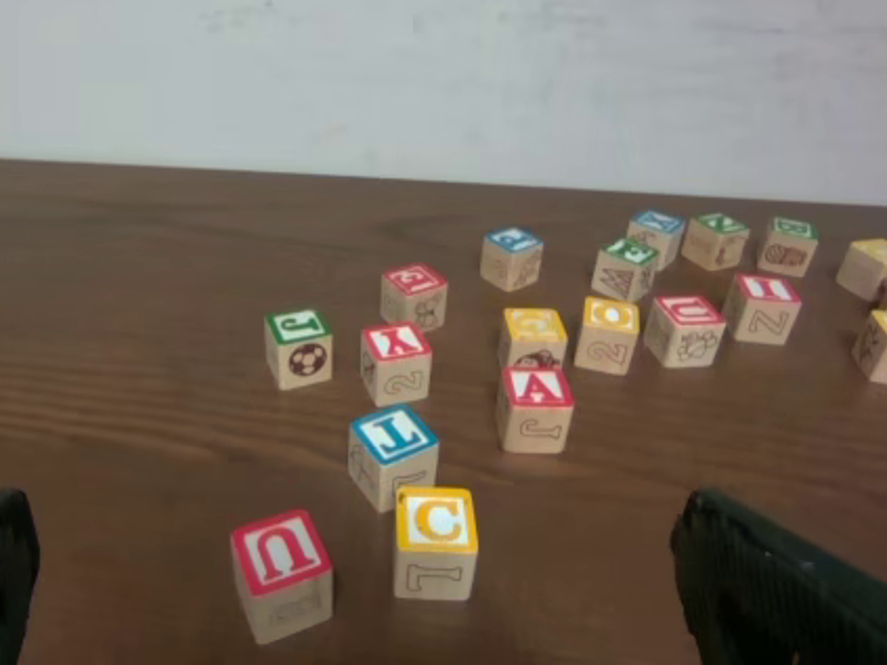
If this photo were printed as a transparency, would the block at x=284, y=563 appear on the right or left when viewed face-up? Left.
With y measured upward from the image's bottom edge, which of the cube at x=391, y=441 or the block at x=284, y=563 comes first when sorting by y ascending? The block.
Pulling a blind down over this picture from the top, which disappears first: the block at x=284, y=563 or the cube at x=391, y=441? The cube.
